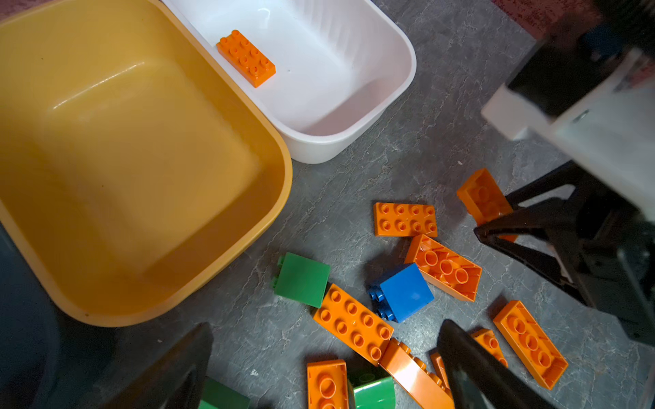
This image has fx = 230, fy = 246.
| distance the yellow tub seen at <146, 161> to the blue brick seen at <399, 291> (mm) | 258 |
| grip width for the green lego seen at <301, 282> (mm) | 38 |
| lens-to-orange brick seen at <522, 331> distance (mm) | 217 |
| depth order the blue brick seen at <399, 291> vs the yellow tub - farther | yellow tub |
